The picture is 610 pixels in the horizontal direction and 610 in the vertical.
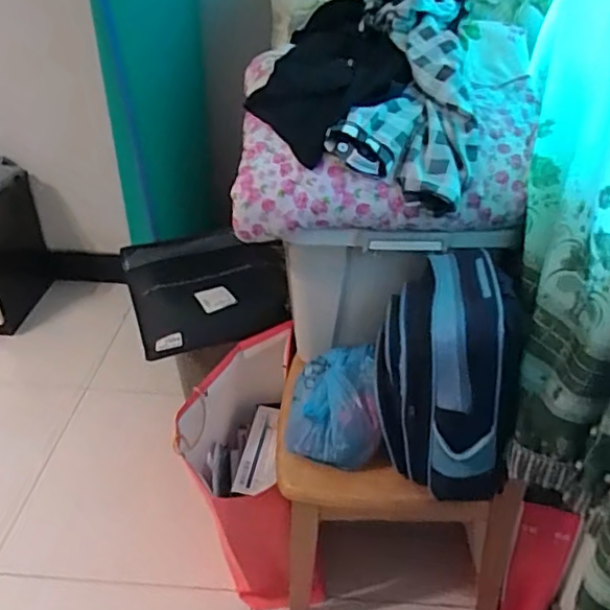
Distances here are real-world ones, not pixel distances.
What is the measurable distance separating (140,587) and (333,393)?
670 millimetres

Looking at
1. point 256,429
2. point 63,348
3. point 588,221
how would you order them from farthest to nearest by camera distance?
1. point 63,348
2. point 256,429
3. point 588,221

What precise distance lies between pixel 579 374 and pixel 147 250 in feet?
3.94

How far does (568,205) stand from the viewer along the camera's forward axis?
2.782ft

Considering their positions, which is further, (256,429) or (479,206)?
(256,429)

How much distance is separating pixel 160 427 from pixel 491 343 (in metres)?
1.22

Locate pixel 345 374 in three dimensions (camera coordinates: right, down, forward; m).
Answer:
(0.070, 0.121, 1.049)

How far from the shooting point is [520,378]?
880mm

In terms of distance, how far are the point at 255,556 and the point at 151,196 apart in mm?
1013

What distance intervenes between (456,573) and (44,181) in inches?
66.57

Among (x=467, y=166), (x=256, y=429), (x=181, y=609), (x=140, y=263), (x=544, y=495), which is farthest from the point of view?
(x=140, y=263)

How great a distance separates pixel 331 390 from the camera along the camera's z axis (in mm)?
1031

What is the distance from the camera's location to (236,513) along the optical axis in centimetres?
105.3

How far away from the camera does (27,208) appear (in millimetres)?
1988

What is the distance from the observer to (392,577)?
1.28 m

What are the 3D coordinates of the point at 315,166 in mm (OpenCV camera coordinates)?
(17, -210, 912)

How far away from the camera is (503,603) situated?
3.833 feet

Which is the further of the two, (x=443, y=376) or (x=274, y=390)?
(x=274, y=390)

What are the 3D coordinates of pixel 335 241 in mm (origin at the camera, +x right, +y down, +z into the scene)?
(51, -104, 989)

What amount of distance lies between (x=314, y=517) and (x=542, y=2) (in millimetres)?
1029

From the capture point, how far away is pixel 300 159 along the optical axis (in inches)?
36.46

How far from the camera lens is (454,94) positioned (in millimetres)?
930

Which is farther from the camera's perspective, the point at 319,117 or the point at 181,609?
the point at 181,609
